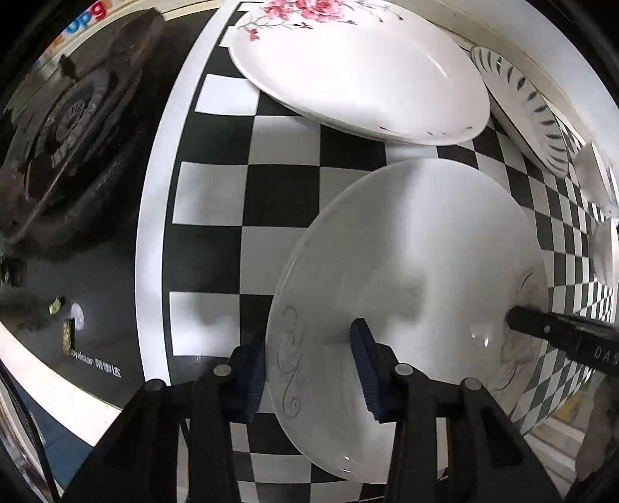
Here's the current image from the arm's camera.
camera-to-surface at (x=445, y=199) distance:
11 cm
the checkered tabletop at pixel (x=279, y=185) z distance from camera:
11 cm
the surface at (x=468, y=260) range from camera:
12 cm
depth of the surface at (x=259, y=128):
11 cm
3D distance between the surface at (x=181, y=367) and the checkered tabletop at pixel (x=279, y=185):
11 cm
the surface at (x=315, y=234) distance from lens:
9 cm
